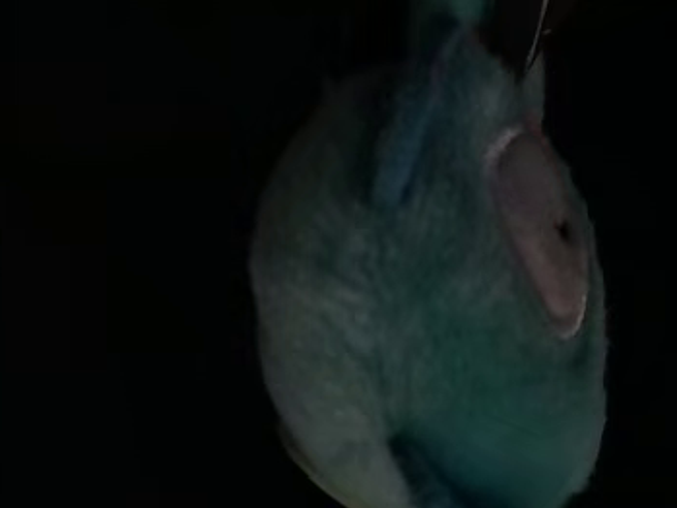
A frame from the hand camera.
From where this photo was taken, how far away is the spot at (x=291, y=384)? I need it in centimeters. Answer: 8.6 cm.
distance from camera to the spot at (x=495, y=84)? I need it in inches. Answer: 3.0 in.
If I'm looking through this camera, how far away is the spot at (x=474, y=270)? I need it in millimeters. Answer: 78 mm.
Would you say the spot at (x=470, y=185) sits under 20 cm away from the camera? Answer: Yes.
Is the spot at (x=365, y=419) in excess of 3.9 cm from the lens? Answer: Yes.
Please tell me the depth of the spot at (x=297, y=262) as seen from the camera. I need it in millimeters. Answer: 80 mm.
